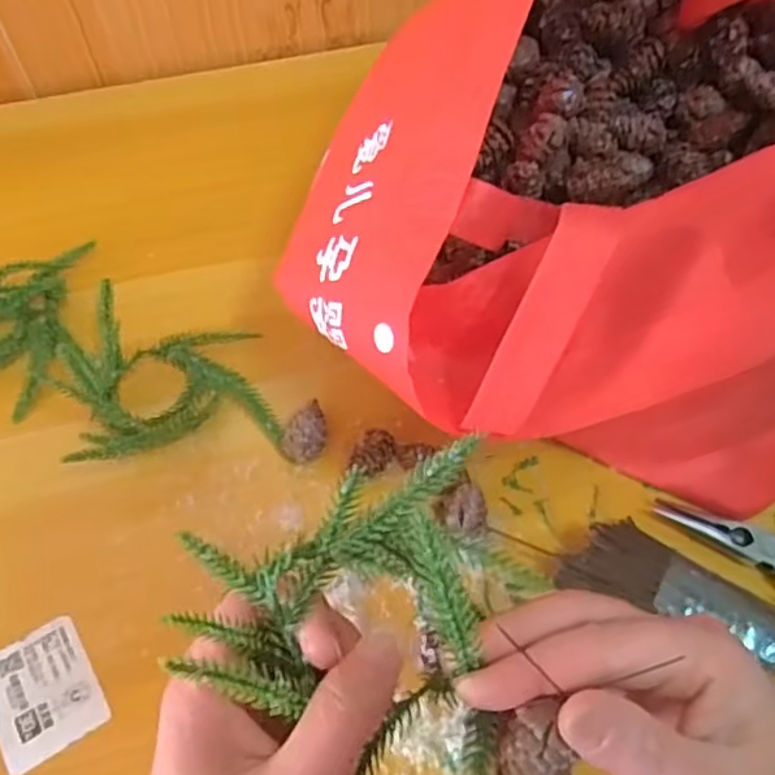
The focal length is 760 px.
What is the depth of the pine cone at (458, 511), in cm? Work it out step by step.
Edges: (467, 481), (467, 534)
Physical size ≈ 2.8 cm
Size in pixels = 534 - 481 = 53 px
Distance from the camera = focal length × physical size / size in pixels = 760 × 2.8 / 53 = 40.2 cm
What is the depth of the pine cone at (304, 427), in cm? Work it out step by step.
Edges: (310, 400), (310, 462)
Physical size ≈ 3.5 cm
Size in pixels = 462 - 400 = 62 px
Distance from the camera = focal length × physical size / size in pixels = 760 × 3.5 / 62 = 42.9 cm
